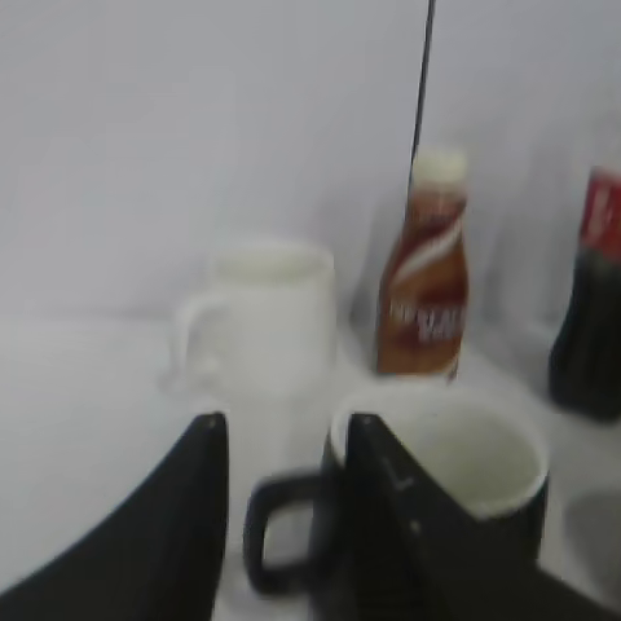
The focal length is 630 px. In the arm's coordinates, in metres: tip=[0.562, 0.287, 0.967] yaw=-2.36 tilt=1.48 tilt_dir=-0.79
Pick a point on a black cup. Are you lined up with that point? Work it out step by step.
Black cup: at (481, 456)
Going straight down, the gripper lands: below the image
Gap right in the image ≈ 0.087 m
Gap up in the image ≈ 0.113 m
Image right, in the arm's axes = (cos(yaw), sin(yaw)) = (cos(-2.36), sin(-2.36)) = (-0.710, -0.704)
Image up, in the arm's axes = (-sin(yaw), cos(yaw)) = (0.704, -0.710)
Move = gap right × image right + gap up × image up = 0.087 × (-0.710, -0.704) + 0.113 × (0.704, -0.710) = (0.018, -0.141) m
New position = tip + move = (0.562, 0.287) + (0.018, -0.141) = (0.580, 0.146) m
Distance to move = √(0.018² + (-0.141)²) = 0.142 m
Lined up (within 0.02 m)? 0.142 ≥ 0.02, so no
